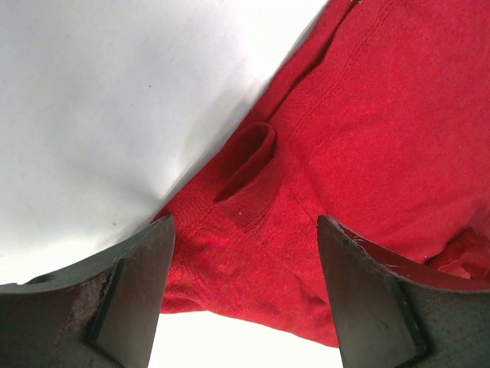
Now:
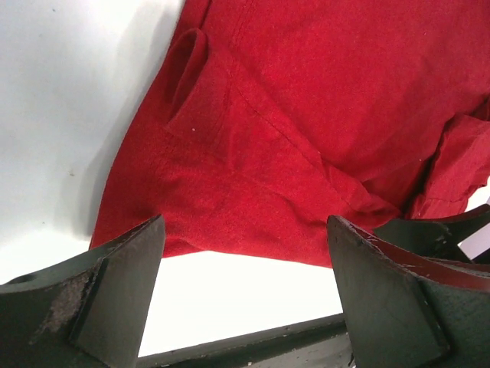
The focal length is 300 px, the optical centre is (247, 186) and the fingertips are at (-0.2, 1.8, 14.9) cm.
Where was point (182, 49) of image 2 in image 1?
[248, 135]
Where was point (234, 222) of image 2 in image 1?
[245, 290]
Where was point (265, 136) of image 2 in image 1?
[296, 220]
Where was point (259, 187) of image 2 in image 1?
[276, 262]
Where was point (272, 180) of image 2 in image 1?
[291, 260]
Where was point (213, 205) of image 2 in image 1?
[231, 272]
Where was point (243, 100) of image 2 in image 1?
[287, 187]
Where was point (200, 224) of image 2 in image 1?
[215, 288]
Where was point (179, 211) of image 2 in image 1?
[200, 273]
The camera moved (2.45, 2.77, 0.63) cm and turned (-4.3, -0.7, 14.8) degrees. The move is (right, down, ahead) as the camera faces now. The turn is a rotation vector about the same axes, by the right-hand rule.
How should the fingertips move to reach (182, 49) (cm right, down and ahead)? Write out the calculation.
Same point in image 1: (248, 135)
Lens distortion: small
Without the rotation = (248, 135) rotated by (4.3, 0.7, -14.8) degrees = (235, 113)
Disparity in y = 113 - 49 = 64 px
Pixels from centre = 113 - 186 = -73 px
Depth = (focal length * move down - pixels from centre * move ahead) / disparity = (300 * 2.77 - (-73) * 0.63) / 64 = (831 - (-45.99)) / 64 = 876.99 / 64 = 13.7 cm
Right of the camera = (x - centre x) * depth / focal length = (182 - 247) * 13.7 / 300 = -3.0 cm
Down from the camera = (y - centre y) * depth / focal length = (49 - 186) * 13.7 / 300 = -6.3 cm
Offset = (right, down, depth) - fingertips = (-3.0, -6.3, 13.7) - (-0.2, 1.8, 14.9) = (-2.8, -8.1, -1.2) cm
Between the fingers? no
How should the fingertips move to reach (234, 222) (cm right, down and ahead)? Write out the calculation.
Same point in image 1: (245, 290)
Lens distortion: small
Without the rotation = (245, 290) rotated by (4.3, 0.7, -14.8) degrees = (272, 262)
Disparity in y = 262 - 222 = 40 px
Pixels from centre = 262 - 186 = 76 px
Depth = (focal length * move down - pixels from centre * move ahead) / disparity = (300 * 2.77 - 76 * 0.63) / 40 = (831 - 47.88) / 40 = 783.12 / 40 = 19.6 cm
Right of the camera = (x - centre x) * depth / focal length = (234 - 247) * 19.6 / 300 = -0.8 cm
Down from the camera = (y - centre y) * depth / focal length = (222 - 186) * 19.6 / 300 = 2.4 cm
Offset = (right, down, depth) - fingertips = (-0.8, 2.4, 19.6) - (-0.2, 1.8, 14.9) = (-0.6, 0.6, 4.7) cm
Between the fingers? no
